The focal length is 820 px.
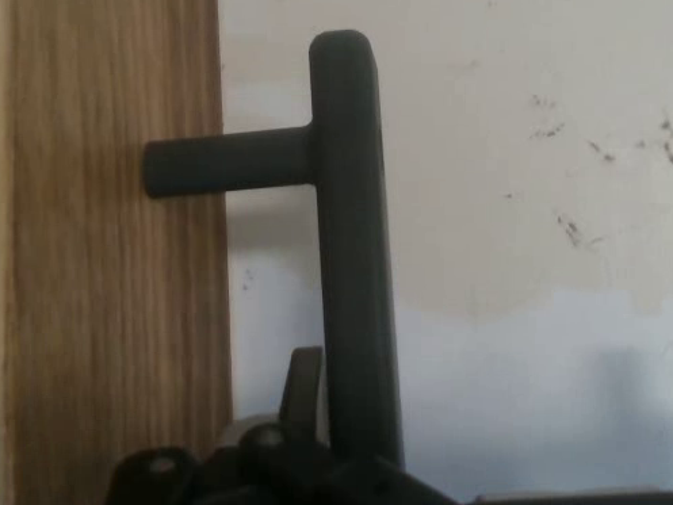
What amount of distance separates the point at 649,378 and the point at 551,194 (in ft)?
0.19

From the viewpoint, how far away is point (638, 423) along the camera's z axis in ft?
0.74

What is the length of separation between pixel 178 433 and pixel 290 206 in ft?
0.27

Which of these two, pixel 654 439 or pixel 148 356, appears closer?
pixel 148 356

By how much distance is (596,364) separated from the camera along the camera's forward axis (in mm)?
228

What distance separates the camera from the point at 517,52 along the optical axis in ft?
0.79

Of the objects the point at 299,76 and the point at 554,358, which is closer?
the point at 554,358

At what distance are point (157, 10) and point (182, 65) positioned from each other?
1.8 cm

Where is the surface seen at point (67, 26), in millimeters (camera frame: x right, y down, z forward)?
(-54, -45, 165)

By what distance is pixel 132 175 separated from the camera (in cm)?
18.7

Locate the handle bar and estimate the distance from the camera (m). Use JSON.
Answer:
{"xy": [354, 240], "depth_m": 0.175}

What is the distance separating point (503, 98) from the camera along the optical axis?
0.24 m

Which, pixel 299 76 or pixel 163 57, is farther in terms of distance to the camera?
pixel 299 76

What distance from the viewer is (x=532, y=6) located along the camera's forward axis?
24.2 cm

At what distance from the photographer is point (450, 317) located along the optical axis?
0.24m

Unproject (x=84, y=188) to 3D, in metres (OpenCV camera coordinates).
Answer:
(-0.050, -0.013, 0.166)

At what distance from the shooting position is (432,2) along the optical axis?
24.9 cm

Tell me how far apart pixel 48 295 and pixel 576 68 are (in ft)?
0.53
